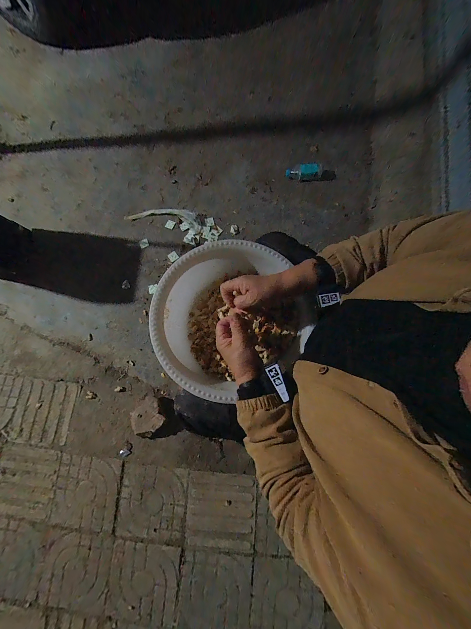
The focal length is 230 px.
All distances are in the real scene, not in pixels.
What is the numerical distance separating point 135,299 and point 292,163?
1.00 m

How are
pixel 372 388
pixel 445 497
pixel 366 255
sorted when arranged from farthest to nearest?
pixel 366 255 > pixel 372 388 > pixel 445 497

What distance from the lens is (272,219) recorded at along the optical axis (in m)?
1.05

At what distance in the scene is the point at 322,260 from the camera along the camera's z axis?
16.17 inches

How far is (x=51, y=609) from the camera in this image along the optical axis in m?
0.75

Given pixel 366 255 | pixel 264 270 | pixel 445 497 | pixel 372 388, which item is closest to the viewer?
pixel 445 497

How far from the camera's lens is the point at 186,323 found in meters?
0.56

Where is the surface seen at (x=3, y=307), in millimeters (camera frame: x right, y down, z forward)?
(-1003, -28, 985)

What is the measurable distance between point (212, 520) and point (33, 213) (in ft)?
5.03

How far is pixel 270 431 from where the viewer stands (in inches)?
13.85

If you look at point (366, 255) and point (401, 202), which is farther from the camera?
point (401, 202)

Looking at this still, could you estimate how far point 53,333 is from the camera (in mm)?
950

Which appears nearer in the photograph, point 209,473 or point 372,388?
point 372,388

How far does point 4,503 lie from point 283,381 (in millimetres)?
1148

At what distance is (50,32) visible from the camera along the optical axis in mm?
1144

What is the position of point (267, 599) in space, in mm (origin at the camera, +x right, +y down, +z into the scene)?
(107, 936, 751)

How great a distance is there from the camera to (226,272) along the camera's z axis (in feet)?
1.81

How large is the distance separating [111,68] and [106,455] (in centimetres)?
172.0

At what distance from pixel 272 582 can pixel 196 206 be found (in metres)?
1.44

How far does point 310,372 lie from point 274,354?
180 millimetres

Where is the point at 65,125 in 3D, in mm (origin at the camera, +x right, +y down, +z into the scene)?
(-828, -914, 1108)

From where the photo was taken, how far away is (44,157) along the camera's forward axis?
1.12 m

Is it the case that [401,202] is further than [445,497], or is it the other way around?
[401,202]
